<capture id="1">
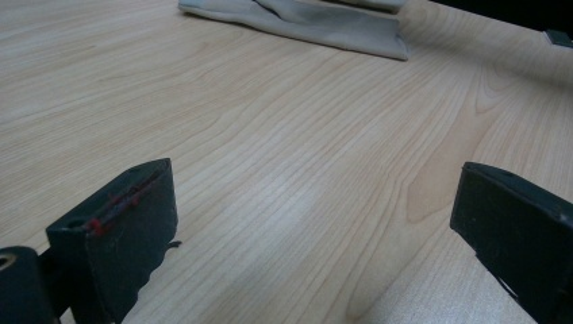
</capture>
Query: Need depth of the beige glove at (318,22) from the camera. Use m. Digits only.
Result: 0.314
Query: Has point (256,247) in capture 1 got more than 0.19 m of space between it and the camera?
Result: No.
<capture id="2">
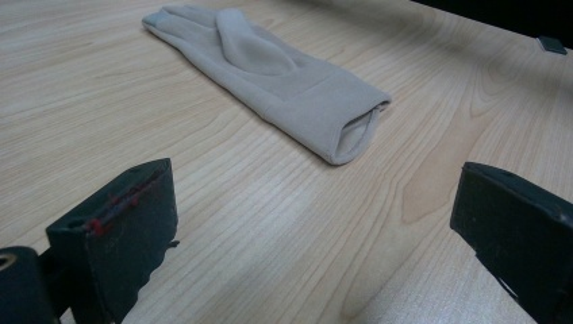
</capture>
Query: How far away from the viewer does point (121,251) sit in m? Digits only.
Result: 0.063
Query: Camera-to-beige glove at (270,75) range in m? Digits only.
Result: 0.239
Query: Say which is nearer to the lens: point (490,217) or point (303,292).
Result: point (490,217)
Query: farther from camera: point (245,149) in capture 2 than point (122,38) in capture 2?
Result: No.
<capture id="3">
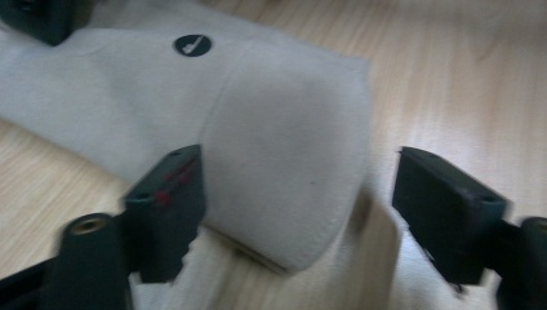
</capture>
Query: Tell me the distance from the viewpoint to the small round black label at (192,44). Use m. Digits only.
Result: 0.099
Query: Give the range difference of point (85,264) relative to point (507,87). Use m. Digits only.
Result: -0.078
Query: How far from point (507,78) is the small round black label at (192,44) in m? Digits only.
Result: 0.142
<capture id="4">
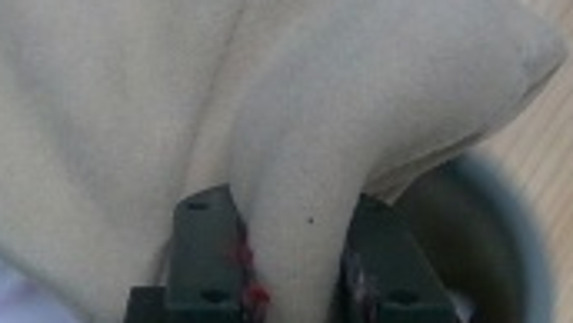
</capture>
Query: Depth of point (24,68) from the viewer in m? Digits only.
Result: 0.117
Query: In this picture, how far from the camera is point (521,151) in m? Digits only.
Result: 0.239
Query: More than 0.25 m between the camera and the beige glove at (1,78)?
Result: No.
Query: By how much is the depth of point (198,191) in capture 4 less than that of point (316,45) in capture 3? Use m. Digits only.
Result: 0.032
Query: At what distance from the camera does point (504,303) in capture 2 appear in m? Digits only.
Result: 0.123
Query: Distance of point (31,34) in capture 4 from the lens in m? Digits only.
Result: 0.118
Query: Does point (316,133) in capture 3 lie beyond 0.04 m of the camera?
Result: Yes.
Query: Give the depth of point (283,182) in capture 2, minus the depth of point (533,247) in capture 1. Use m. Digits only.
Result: 0.095
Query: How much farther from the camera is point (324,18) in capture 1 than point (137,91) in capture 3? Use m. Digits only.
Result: 0.220
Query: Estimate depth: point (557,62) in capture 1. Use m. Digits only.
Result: 0.292
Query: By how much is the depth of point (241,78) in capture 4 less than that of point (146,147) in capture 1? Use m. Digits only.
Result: 0.054
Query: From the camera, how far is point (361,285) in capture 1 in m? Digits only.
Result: 0.122
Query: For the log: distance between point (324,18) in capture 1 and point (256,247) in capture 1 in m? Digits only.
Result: 0.275
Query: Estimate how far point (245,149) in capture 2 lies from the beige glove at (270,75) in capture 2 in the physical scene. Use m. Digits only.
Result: 0.091
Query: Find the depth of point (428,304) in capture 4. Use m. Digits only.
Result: 0.076
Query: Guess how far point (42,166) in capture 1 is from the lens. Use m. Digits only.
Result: 0.155
